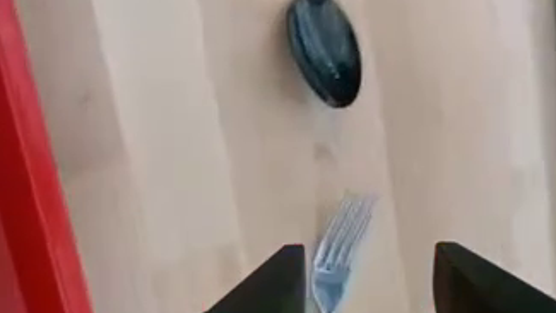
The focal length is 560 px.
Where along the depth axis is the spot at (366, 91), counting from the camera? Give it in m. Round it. 0.29 m
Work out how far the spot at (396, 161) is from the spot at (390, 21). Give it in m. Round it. 0.08 m
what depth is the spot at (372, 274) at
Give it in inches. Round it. 12 in
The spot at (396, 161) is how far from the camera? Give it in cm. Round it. 30 cm
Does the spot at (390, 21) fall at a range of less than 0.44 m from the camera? Yes
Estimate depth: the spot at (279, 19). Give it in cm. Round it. 27 cm
